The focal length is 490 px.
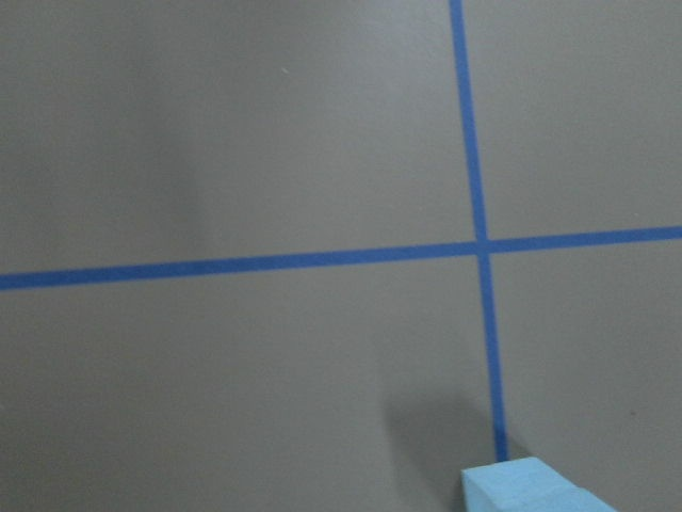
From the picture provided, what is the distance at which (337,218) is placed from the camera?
1.082 feet

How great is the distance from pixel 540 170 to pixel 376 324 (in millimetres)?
162

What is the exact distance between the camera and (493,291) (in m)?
0.350

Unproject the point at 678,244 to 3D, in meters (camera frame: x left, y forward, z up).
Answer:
(-0.257, 0.375, 0.010)

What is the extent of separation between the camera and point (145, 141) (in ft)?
1.009

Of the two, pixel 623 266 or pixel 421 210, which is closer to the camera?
pixel 421 210

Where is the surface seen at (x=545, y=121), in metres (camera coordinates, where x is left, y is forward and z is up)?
(-0.146, 0.353, 0.098)

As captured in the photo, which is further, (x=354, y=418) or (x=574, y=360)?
(x=574, y=360)

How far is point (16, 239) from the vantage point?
11.65 inches

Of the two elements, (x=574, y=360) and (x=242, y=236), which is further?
(x=574, y=360)

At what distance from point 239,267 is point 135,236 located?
6.6cm

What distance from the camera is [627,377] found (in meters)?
0.370

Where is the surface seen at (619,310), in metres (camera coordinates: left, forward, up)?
(-0.208, 0.368, -0.039)

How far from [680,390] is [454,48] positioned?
30.9 cm

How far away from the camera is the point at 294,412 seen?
329 mm

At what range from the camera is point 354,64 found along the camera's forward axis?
0.329 m

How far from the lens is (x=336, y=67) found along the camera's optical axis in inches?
12.87

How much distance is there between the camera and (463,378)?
348 mm

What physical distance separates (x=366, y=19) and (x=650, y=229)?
0.259 metres

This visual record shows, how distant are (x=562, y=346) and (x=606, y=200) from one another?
4.42 inches

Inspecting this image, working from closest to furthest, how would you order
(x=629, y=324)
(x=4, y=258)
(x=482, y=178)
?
(x=4, y=258)
(x=482, y=178)
(x=629, y=324)

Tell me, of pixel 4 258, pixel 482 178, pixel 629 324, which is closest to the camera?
pixel 4 258

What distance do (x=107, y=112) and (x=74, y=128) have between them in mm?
22
